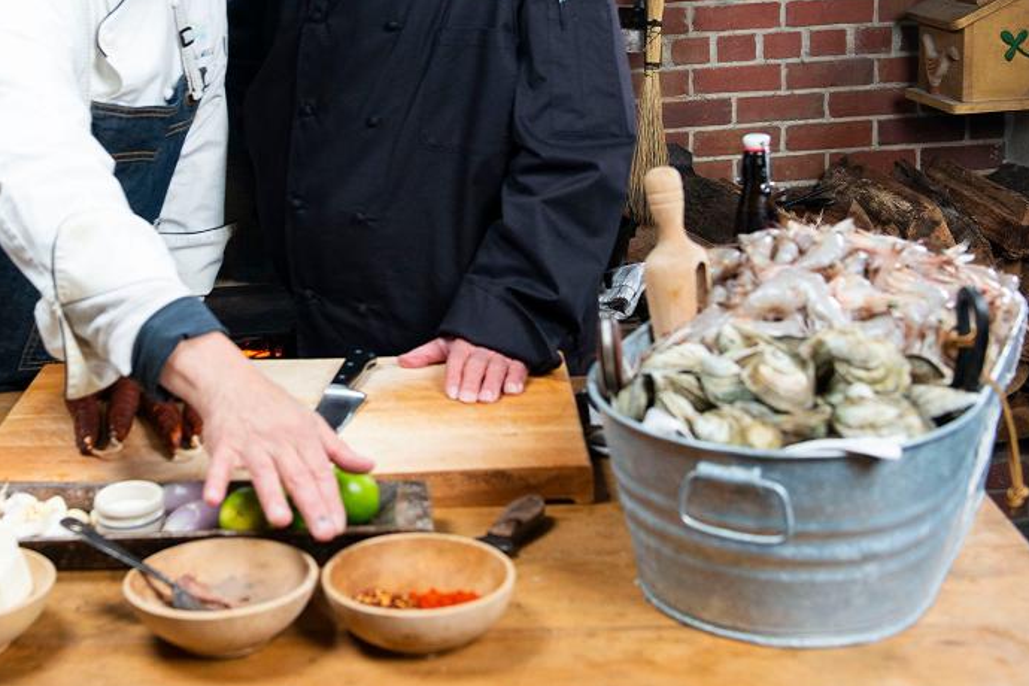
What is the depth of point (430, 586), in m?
1.38
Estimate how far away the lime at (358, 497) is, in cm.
149.0
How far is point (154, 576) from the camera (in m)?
1.38
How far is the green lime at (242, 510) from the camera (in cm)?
147.9
